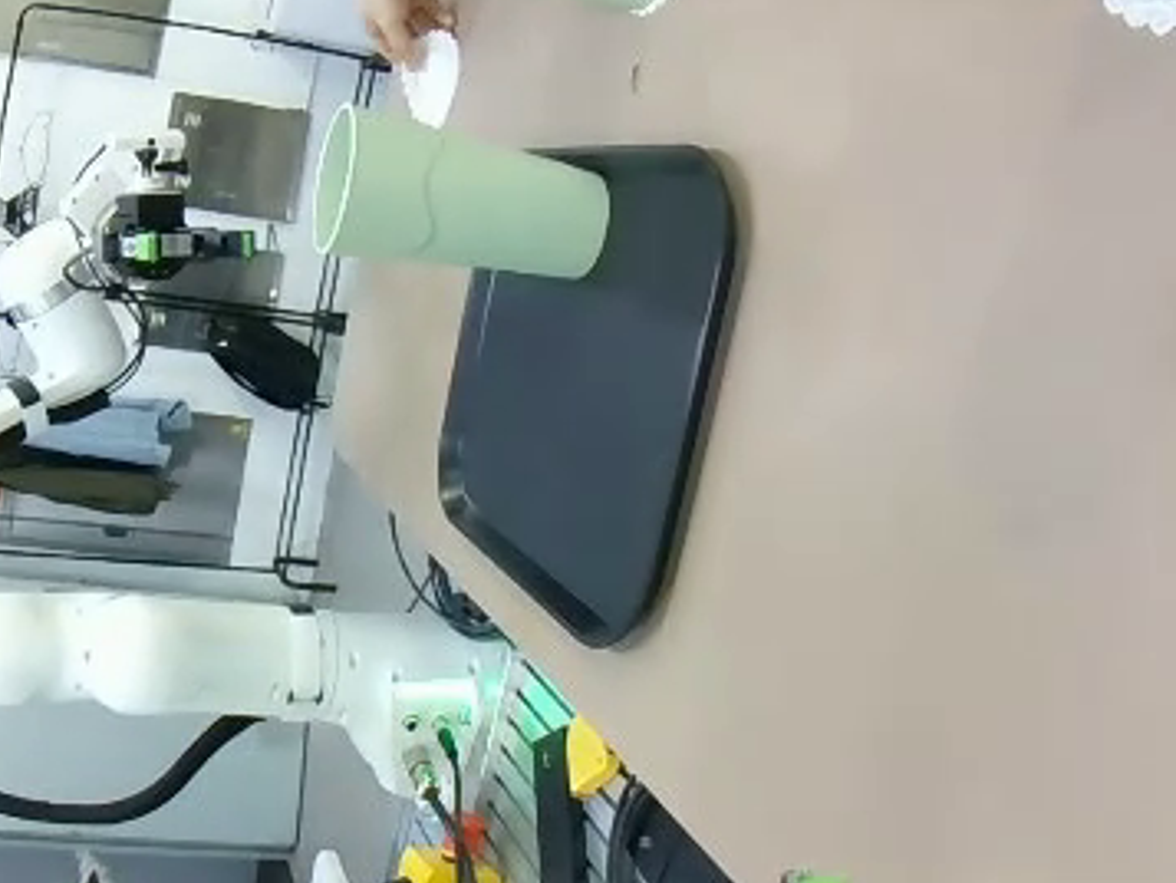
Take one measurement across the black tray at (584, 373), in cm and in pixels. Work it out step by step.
True size ≈ 26.4 cm
Edge pixels: (538, 600), (628, 148)
Size in the image = √((628 − 538)² + (600 − 148)²) = 461 px
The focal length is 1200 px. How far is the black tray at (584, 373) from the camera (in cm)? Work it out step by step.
Depth = focal length × true size / size in the image = 1200 × 26.4 / 461 = 68.7 cm
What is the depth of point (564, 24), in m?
0.75
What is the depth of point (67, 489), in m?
4.13
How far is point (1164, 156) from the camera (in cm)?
30.2
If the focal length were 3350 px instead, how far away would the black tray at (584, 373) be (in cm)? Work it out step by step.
Depth = focal length × true size / size in the image = 3350 × 26.4 / 461 = 191.8 cm
